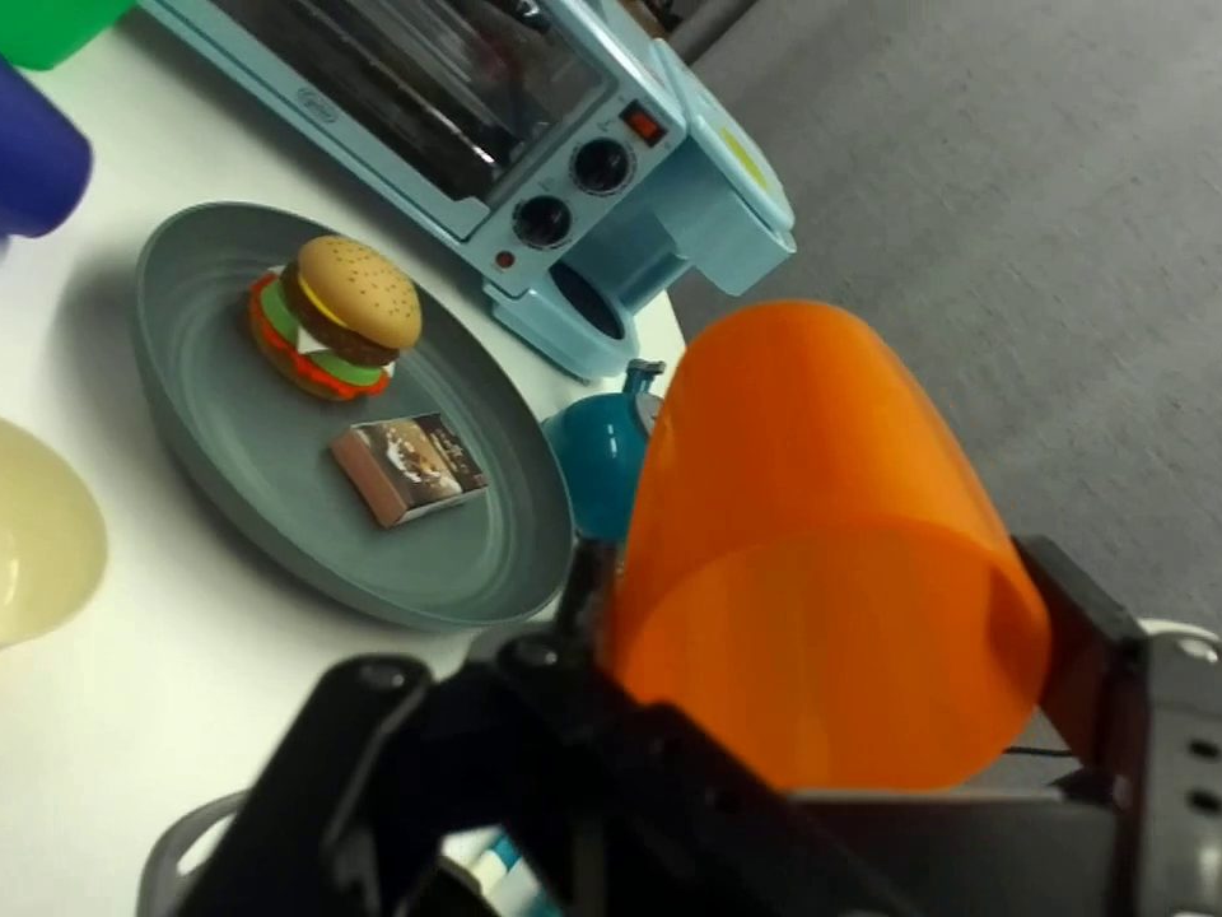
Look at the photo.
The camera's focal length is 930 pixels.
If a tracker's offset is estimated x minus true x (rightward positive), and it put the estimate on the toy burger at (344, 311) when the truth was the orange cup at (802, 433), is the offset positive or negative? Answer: Negative.
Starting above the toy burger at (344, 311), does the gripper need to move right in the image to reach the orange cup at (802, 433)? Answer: Yes.
